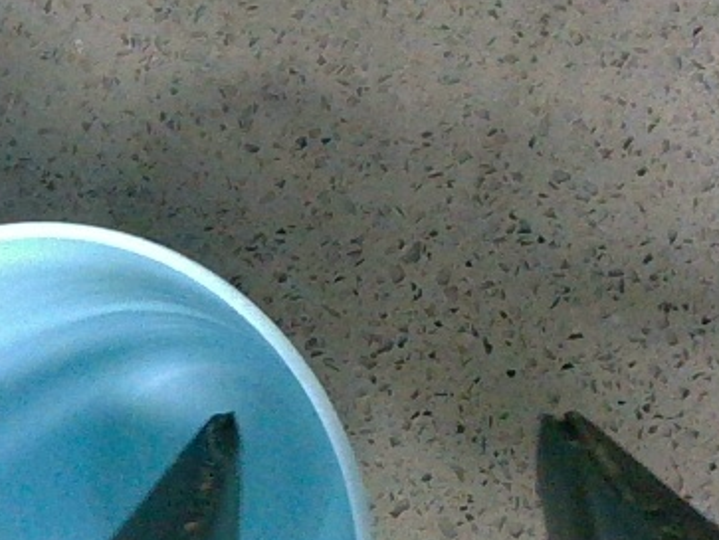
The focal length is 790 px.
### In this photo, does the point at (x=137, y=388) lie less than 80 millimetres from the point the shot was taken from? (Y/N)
N

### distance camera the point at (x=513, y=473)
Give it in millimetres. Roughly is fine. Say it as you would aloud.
one hundred sixty-six millimetres

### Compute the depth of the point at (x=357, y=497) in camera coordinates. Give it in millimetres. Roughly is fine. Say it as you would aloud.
eighty-three millimetres

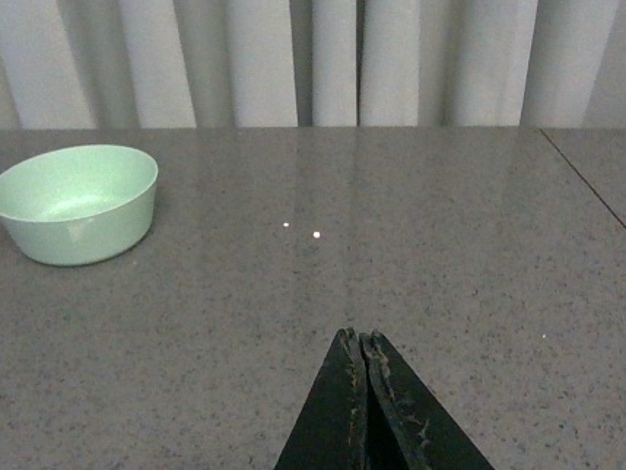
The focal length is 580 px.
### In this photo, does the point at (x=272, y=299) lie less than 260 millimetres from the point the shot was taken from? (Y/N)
N

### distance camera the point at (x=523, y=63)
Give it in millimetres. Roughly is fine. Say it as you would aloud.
five hundred ninety-one millimetres

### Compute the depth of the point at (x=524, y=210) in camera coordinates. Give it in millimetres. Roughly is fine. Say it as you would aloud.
four hundred seventy-five millimetres

